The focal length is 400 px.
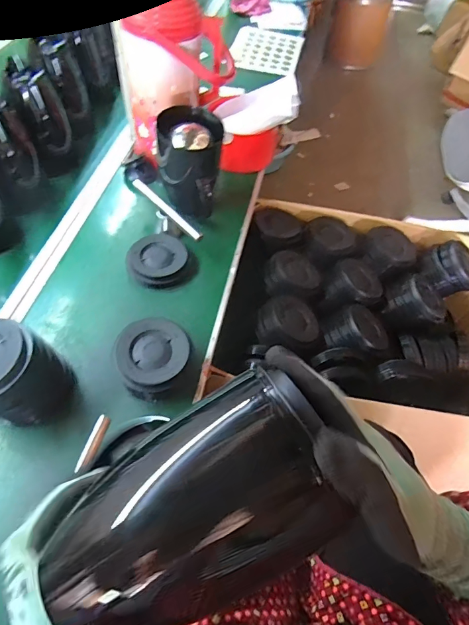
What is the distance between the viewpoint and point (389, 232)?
93.8 cm

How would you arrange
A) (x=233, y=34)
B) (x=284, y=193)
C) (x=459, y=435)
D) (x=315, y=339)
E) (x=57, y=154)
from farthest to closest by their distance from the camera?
(x=284, y=193), (x=233, y=34), (x=57, y=154), (x=315, y=339), (x=459, y=435)

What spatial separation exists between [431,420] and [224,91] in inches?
42.86

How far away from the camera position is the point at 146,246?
783 millimetres

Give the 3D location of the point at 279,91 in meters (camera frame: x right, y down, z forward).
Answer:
(0.106, -0.522, 0.935)

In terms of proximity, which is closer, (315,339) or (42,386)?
(42,386)

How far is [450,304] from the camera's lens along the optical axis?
1074 mm

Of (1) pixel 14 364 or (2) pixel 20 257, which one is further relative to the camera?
(2) pixel 20 257

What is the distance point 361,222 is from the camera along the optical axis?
97.3 cm

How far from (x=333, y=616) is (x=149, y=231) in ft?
2.358

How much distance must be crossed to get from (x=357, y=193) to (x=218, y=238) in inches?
66.99

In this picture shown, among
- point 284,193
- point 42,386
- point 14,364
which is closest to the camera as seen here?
point 14,364

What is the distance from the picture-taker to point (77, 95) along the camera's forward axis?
0.947 meters

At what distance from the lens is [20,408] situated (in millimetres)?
562

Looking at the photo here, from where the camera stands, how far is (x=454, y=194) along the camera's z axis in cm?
212.9

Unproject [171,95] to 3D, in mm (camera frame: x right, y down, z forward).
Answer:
(-132, -454, 824)

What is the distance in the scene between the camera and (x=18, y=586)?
10.28 inches

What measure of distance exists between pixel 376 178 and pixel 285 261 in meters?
1.688

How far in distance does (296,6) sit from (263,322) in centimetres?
155.5

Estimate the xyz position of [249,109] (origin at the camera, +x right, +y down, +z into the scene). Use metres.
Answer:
(0.035, -0.476, 0.926)

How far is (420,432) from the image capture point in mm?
670

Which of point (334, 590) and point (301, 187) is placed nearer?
point (334, 590)

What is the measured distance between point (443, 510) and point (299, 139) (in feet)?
7.630
